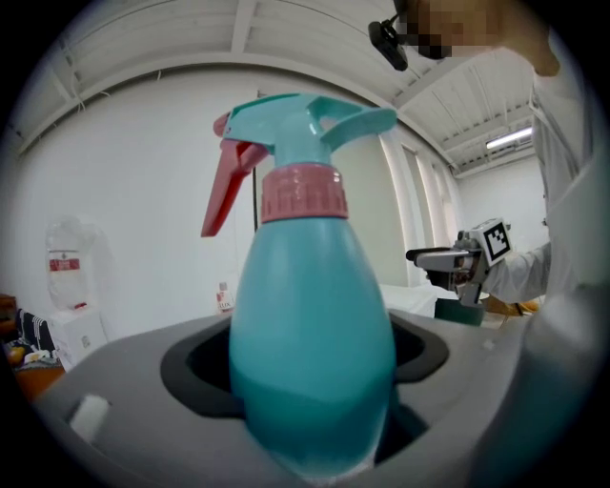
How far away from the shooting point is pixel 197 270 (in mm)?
595

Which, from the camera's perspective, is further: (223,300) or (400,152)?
(400,152)

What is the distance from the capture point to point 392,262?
1.38 metres

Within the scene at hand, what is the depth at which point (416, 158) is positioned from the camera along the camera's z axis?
200.5 cm

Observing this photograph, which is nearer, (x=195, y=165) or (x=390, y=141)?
(x=195, y=165)

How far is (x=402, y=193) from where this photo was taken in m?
1.44

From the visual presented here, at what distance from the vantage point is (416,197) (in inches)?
57.69

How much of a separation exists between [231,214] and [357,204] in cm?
104.9

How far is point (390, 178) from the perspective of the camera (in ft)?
5.06

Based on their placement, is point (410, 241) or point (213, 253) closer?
point (213, 253)

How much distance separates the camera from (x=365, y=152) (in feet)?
4.63

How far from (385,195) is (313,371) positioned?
175.2cm

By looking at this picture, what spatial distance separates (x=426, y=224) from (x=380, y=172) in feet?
3.85

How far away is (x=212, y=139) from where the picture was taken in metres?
0.66

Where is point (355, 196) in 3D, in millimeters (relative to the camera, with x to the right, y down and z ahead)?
(443, -422, 1251)

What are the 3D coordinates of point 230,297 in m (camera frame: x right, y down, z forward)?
(-0.311, 0.225, 0.524)

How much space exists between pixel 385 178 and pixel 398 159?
1.046ft
